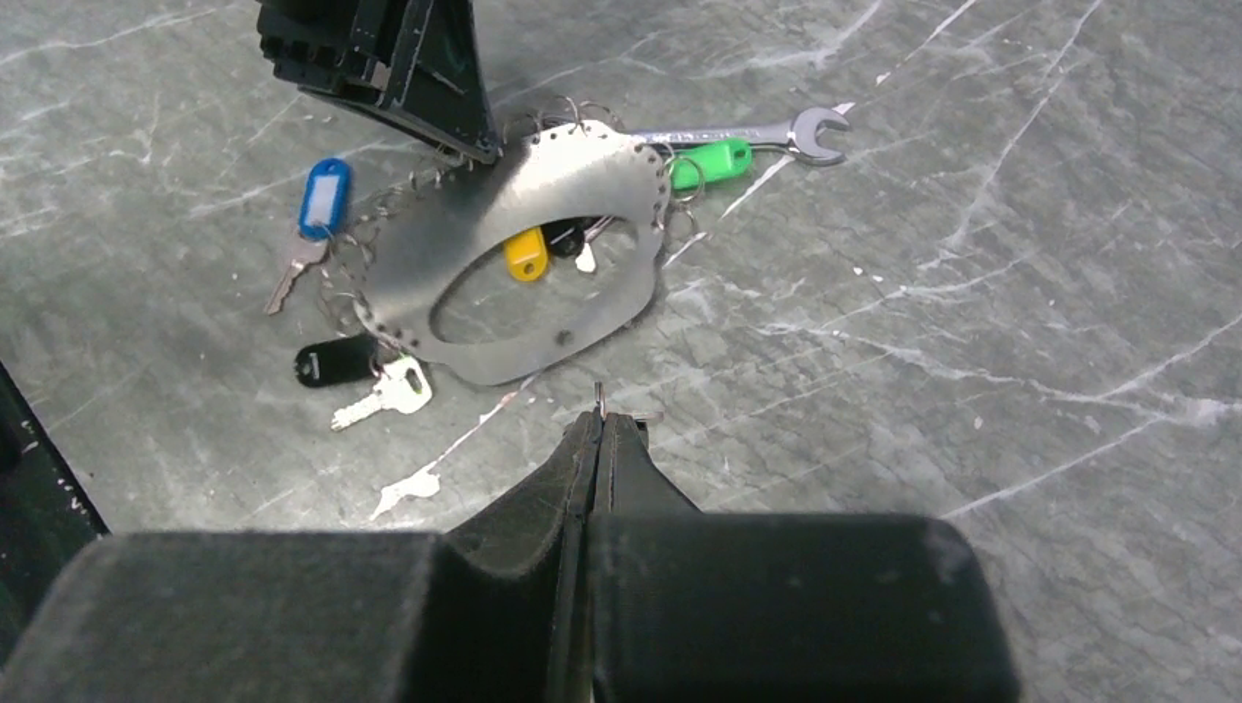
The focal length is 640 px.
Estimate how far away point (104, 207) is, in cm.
34.7
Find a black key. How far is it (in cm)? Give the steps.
Location: (334, 362)
Edge pixels: (294, 370), (377, 354)
Size in the image = sqrt((377 - 294)^2 + (370 - 354)^2) = 85 px
True size ≈ 4.3 cm
Depth = focal length * true size / size in the image = 640 * 4.3 / 85 = 32.4 cm
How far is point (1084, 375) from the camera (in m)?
0.309
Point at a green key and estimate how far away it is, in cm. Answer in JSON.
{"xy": [722, 157], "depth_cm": 33.2}
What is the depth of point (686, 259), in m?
0.329
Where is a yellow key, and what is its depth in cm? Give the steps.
Location: (523, 248)
Edge pixels: (520, 233), (534, 281)
Size in the image = sqrt((534 - 520)^2 + (281 - 233)^2) = 50 px
True size ≈ 2.6 cm
Depth = focal length * true size / size in the image = 640 * 2.6 / 50 = 33.3 cm
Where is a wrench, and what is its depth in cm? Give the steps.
Location: (791, 135)
Edge pixels: (630, 136), (816, 136)
Size in the image = 816 - 630 = 186 px
True size ≈ 10.0 cm
Depth = focal length * true size / size in the image = 640 * 10.0 / 186 = 34.4 cm
